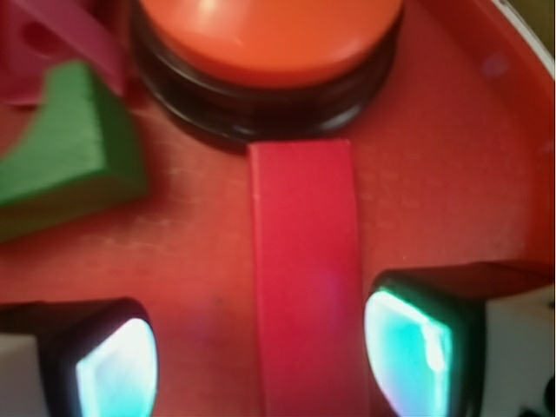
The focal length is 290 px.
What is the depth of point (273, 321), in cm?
7.3
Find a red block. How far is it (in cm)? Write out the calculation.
Position in the image: (307, 271)
Endpoints: (257, 282), (360, 276)
Size in the image = √((360 − 257)² + (282 − 276)²) = 103 px
Real size ≈ 2.8 cm
Distance = focal length × real size ÷ size in the image = 290 × 2.8 ÷ 103 = 7.9 cm
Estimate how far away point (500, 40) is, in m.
0.093
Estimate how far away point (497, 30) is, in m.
0.092
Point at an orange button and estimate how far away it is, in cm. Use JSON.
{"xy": [263, 43], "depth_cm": 6.1}
